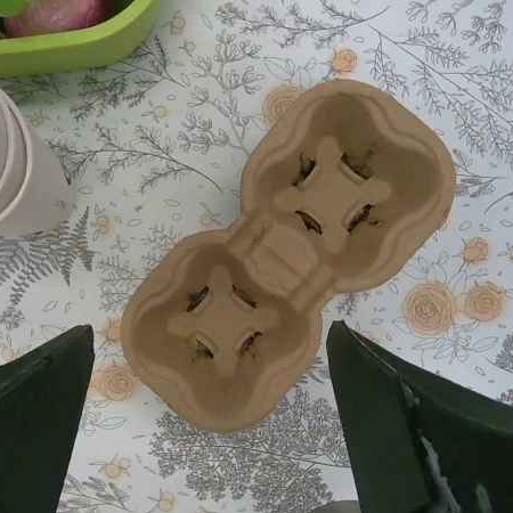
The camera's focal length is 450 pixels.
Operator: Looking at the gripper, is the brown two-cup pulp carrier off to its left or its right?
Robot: Right.
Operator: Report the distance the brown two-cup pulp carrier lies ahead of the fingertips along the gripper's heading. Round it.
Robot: Roughly 9 cm.
